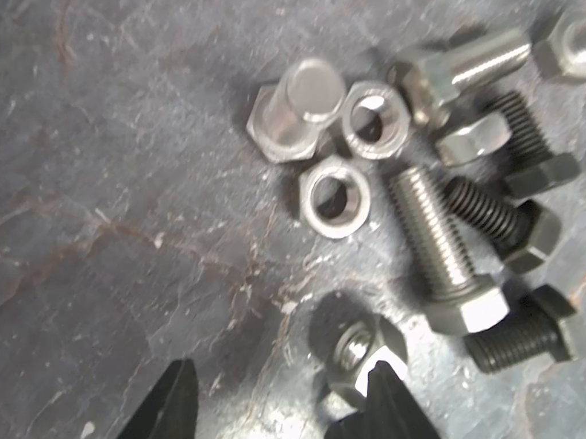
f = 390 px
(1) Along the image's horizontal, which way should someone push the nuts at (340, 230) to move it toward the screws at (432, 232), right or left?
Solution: right
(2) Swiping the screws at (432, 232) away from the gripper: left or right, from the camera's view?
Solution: right
